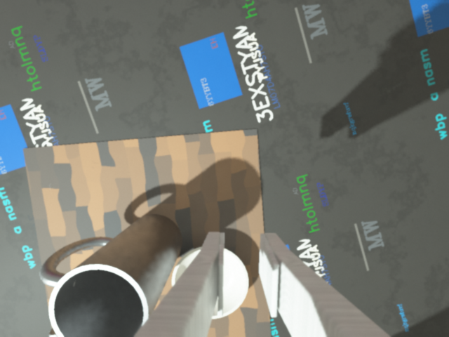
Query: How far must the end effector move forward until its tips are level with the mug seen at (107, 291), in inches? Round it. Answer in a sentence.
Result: The fingertips would come level with the mug seen at (107, 291) after a forward move of 3 in.
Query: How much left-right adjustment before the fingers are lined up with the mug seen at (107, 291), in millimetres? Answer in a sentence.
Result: The left-right offset of the mug seen at (107, 291) with respect to the end effector is 120 mm to the left.
